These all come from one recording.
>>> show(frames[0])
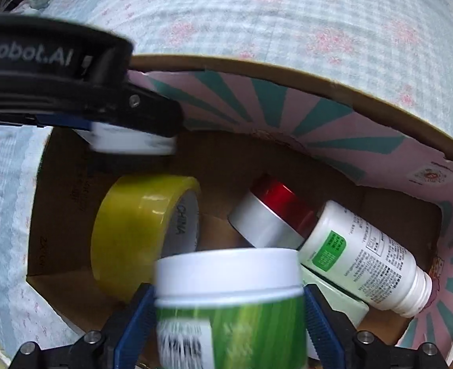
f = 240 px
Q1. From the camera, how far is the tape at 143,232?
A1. 12.2 centimeters

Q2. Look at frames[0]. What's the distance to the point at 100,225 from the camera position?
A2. 12.6 centimeters

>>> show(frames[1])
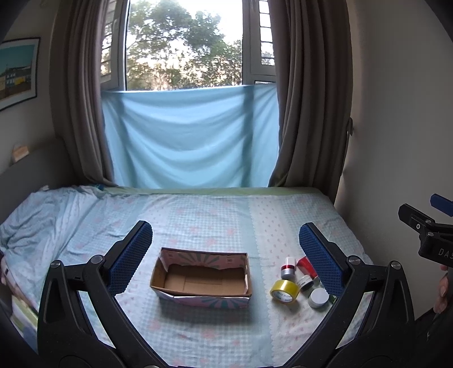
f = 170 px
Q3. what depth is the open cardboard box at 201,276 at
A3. 56.3 centimeters

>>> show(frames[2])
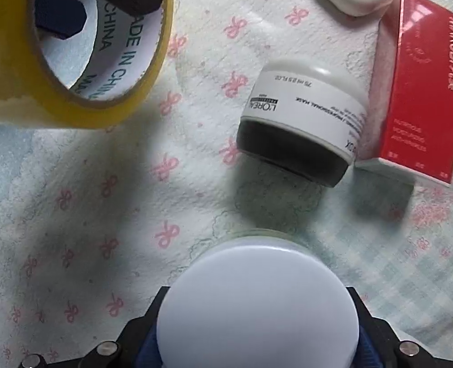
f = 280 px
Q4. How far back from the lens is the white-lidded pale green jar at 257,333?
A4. 7.6 centimeters

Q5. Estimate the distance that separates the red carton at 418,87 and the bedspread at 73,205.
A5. 20.3 centimeters

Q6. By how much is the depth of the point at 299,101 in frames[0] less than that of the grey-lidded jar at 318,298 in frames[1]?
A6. 29.1 centimeters

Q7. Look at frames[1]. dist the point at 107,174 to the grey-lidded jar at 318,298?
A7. 150.7 centimeters

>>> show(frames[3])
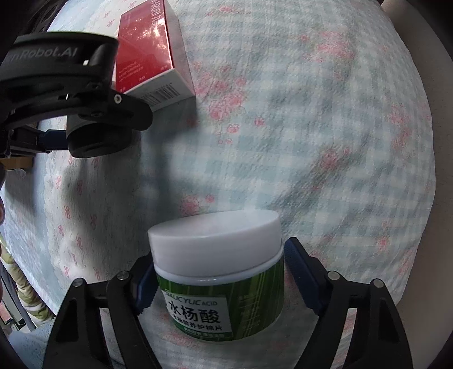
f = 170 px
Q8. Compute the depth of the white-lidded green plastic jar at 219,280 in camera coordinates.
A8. 5.5 centimeters

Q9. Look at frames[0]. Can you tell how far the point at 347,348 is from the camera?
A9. 6.0 centimeters

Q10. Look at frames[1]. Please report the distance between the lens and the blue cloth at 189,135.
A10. 115.3 centimeters

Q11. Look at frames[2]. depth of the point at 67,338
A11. 15.9 centimeters

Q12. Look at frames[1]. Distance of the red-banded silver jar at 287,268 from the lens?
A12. 53.8 centimeters

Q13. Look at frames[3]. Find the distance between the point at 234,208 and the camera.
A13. 11.5 centimeters

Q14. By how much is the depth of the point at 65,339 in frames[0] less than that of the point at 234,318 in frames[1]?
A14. 19.5 centimeters

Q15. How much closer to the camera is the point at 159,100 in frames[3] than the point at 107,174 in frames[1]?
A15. 105.4 centimeters

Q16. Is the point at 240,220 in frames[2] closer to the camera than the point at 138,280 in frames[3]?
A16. No

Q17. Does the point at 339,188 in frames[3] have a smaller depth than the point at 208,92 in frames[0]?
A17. Yes

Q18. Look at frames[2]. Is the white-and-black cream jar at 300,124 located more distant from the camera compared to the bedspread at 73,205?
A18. No

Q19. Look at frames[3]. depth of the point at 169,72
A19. 7.0 centimeters

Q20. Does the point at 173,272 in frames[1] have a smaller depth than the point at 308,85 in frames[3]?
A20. No

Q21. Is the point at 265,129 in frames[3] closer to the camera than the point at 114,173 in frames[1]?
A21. Yes

